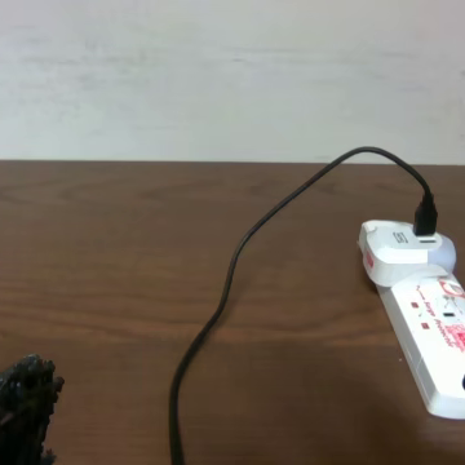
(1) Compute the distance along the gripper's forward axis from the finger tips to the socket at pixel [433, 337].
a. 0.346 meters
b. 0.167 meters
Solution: b.
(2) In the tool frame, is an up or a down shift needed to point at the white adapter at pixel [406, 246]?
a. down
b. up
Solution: a.
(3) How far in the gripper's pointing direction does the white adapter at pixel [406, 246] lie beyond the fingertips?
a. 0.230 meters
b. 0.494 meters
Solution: a.
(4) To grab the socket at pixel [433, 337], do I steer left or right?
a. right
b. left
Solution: a.
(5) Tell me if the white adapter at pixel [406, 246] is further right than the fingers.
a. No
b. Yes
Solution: b.
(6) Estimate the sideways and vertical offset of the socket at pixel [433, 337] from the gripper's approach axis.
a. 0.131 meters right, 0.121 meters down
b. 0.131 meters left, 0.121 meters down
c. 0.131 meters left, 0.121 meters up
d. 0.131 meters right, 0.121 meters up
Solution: a.
